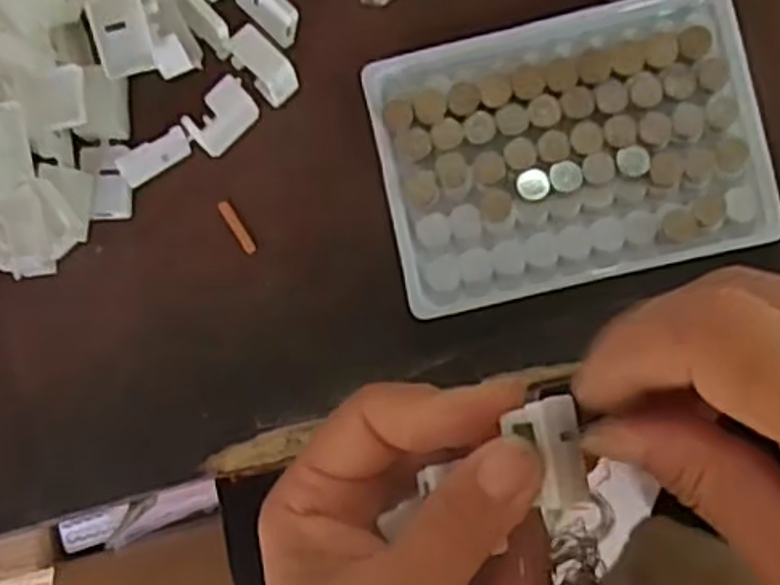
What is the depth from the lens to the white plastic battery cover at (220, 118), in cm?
33.0
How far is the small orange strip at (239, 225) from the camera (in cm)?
33.6
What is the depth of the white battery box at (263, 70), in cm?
32.8
